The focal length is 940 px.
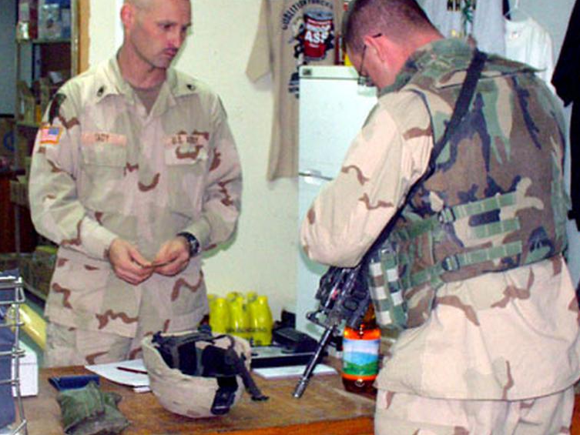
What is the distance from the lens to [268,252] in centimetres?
591

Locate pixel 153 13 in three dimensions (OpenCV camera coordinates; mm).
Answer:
(-422, -633, 2929)

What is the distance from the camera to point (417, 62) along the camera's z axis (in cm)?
190

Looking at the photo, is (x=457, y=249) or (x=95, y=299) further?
(x=95, y=299)

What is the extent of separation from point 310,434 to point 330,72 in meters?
2.85

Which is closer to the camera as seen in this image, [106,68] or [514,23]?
[106,68]

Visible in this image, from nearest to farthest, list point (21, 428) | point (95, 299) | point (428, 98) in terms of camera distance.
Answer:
point (21, 428)
point (428, 98)
point (95, 299)

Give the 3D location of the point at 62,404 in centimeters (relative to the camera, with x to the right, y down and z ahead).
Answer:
(-49, 40, 204)

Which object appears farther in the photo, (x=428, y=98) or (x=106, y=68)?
(x=106, y=68)

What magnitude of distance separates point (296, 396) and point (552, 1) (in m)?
2.06

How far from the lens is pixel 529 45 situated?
3.71 metres

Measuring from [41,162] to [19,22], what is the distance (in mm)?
4917

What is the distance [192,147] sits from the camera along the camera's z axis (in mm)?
3069

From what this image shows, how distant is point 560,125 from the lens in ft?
6.48

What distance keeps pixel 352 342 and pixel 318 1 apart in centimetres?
377

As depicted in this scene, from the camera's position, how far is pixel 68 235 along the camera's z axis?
2.84m

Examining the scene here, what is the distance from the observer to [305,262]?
15.9ft

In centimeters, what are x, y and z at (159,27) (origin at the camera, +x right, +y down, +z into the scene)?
(-41, -59, 293)

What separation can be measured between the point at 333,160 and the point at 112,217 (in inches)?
75.4

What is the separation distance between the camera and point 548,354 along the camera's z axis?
1.84 meters

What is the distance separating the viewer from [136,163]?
2985 millimetres

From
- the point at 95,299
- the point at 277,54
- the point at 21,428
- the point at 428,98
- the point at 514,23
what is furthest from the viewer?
the point at 277,54

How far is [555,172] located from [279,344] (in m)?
1.12
